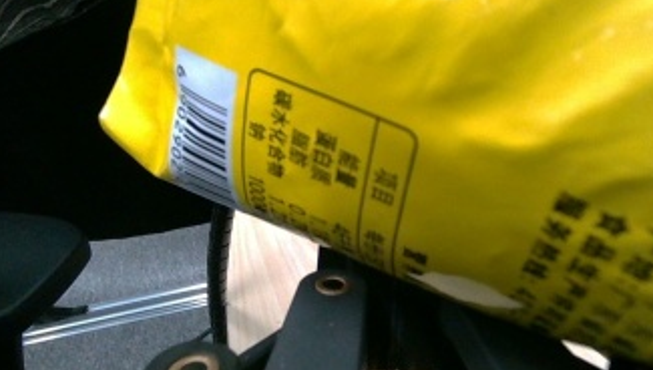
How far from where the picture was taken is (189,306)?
114.0 cm

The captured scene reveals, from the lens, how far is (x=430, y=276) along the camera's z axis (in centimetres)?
6.6

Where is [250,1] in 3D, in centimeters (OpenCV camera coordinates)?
(-1.0, -2.5, 6.0)

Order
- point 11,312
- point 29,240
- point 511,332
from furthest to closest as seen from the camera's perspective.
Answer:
1. point 29,240
2. point 11,312
3. point 511,332

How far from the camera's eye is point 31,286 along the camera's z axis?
242 mm

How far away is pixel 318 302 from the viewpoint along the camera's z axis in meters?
0.069

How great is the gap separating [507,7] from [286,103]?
3.1 cm

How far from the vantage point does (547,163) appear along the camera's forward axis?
4.8 centimetres

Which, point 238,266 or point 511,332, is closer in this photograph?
point 511,332

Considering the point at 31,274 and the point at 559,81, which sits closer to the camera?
the point at 559,81

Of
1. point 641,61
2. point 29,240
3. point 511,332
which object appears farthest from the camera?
point 29,240

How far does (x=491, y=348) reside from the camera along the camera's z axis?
0.060 meters

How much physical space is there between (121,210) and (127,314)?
0.294 metres

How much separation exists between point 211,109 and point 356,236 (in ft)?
0.099

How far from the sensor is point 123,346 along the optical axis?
105.2 cm

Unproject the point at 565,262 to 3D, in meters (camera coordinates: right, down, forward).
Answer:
(0.029, 0.009, 0.053)

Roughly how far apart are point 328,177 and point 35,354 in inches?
50.24

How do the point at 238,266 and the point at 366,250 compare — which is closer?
the point at 366,250

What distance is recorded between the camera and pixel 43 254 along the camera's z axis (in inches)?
10.25

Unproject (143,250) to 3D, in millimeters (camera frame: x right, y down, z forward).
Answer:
(-559, 200, 1351)

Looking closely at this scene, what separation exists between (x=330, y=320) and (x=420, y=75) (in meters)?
0.037

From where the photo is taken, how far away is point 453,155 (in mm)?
53

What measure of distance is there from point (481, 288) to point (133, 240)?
1493 millimetres
